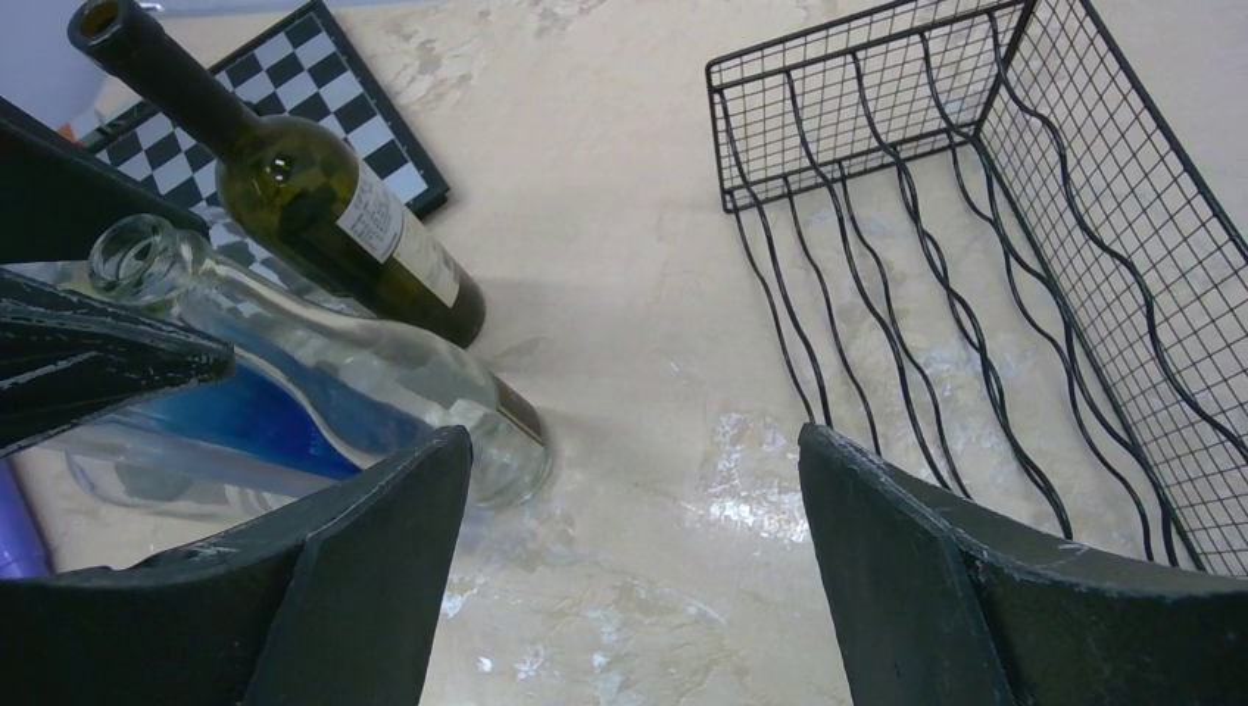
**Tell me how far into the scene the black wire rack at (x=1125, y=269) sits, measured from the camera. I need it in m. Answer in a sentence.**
The distance between the lens and the black wire rack at (x=1125, y=269) is 0.42 meters.

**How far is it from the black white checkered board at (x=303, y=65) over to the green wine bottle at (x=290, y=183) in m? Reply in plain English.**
Straight-line distance, the black white checkered board at (x=303, y=65) to the green wine bottle at (x=290, y=183): 0.39 meters.

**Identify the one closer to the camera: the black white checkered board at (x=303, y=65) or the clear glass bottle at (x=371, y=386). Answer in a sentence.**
Of the black white checkered board at (x=303, y=65) and the clear glass bottle at (x=371, y=386), the shallower in depth is the clear glass bottle.

